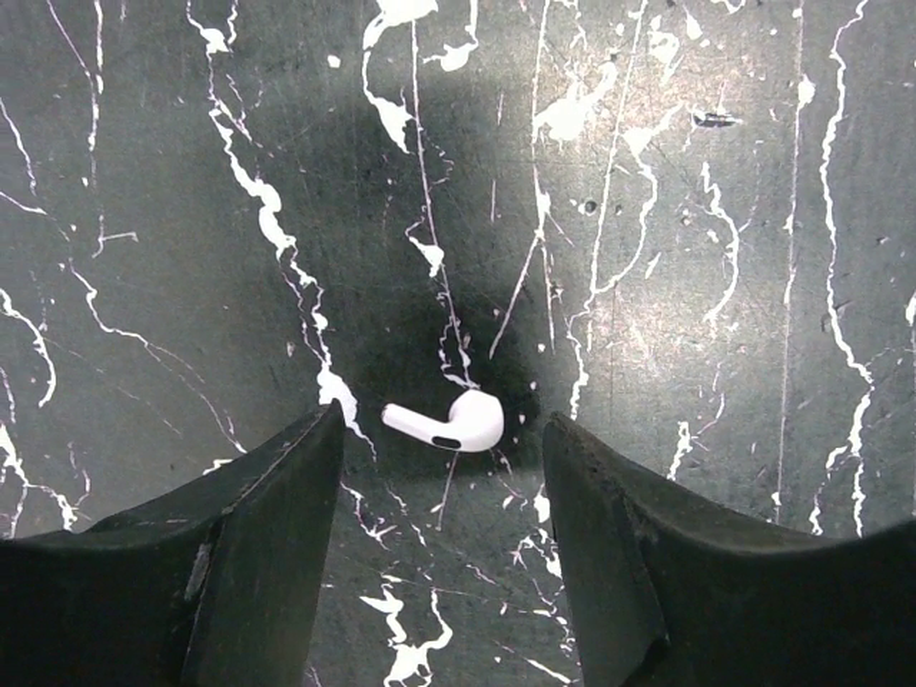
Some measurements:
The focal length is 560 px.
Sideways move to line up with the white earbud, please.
0.8 cm to the right.
